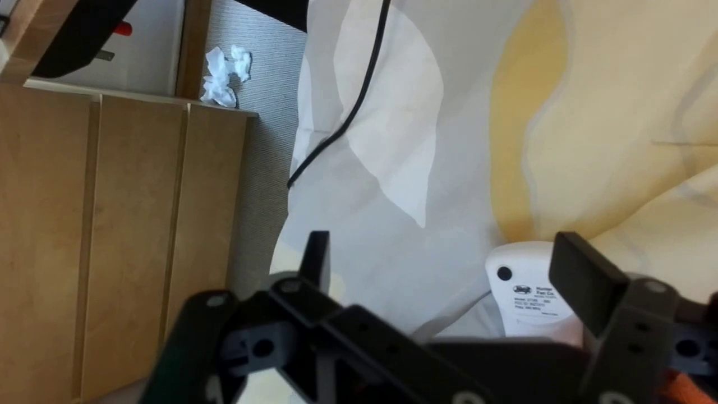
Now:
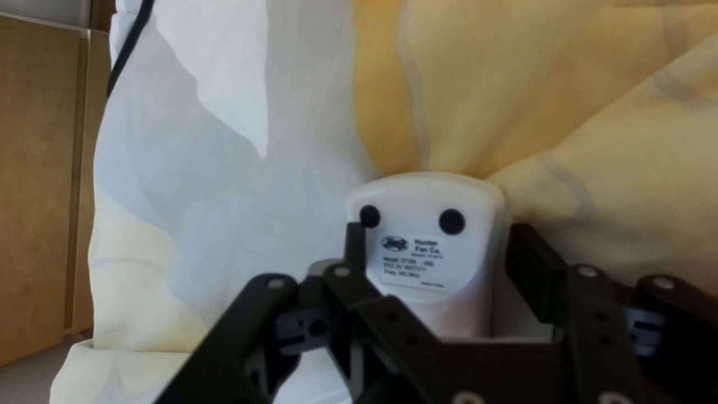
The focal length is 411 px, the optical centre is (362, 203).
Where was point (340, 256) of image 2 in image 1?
[479, 294]
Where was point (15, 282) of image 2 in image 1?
[123, 318]
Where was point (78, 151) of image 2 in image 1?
[176, 204]
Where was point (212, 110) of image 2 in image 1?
[385, 198]
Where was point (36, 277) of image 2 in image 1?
[138, 314]
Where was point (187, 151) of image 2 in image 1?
[364, 224]
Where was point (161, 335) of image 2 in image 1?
hidden
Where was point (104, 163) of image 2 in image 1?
[295, 229]
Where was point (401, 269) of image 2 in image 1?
[527, 305]
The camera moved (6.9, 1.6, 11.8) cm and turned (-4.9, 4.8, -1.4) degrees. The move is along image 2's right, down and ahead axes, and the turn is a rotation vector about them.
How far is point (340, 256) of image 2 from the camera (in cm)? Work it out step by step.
In image 1: (479, 294)
Lens distortion: small
With the camera's turn undone = (479, 294) rotated by (4.9, -4.8, 1.4) degrees = (439, 259)
Disparity in x = 439 - 340 = 99 px
Pixels from centre = 439 - 362 = 77 px
Depth = (focal length × move right - pixels from centre × move ahead) / disparity = (411 × 6.9 - 77 × 11.8) / 99 = (2835.9 - 908.6) / 99 = 1927.3 / 99 = 19.5 cm
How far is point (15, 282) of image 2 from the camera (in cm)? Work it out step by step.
In image 1: (123, 318)
Lens distortion: small
With the camera's turn undone = (123, 318) rotated by (4.9, -4.8, 1.4) degrees = (77, 280)
Disparity in x = 77 - 15 = 62 px
Pixels from centre = 77 - 362 = -285 px
Depth = (focal length × move right - pixels from centre × move ahead) / disparity = (411 × 6.9 - (-285) × 11.8) / 62 = (2835.9 - (-3363)) / 62 = 6198.9 / 62 = 100.0 cm
